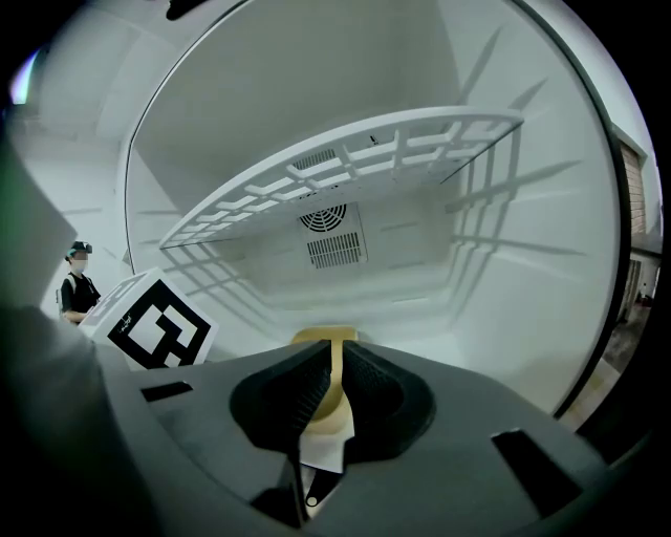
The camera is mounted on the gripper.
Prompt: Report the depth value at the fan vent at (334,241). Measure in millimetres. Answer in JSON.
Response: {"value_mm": 268}

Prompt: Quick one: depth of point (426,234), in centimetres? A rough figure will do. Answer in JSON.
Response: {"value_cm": 23}

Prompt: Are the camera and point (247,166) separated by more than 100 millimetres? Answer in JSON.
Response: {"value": true}

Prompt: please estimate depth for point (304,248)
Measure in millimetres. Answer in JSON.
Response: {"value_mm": 284}

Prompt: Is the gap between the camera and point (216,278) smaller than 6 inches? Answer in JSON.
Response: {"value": false}

